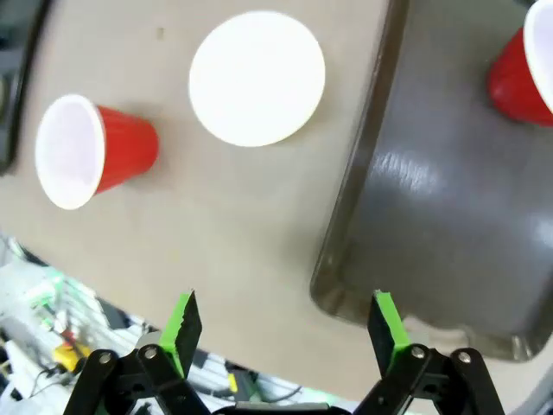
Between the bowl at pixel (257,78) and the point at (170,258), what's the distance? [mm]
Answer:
221
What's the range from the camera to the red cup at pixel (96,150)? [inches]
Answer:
8.6
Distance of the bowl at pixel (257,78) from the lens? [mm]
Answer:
234
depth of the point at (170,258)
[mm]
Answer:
343
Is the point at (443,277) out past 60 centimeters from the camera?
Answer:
No.
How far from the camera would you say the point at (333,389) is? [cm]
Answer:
33.5
